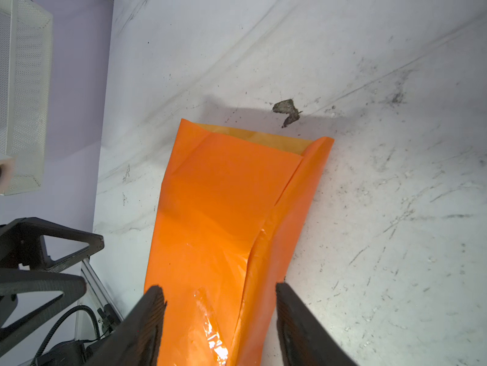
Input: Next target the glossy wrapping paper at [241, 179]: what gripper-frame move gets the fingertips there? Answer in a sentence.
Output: 2.0 centimetres right, 0.8 centimetres up and 9.5 centimetres forward to get there.
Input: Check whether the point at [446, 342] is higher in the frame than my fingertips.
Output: No.
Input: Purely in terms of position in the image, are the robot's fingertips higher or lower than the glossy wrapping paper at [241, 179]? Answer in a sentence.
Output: In the image, the robot's fingertips appear lower than the glossy wrapping paper at [241, 179].
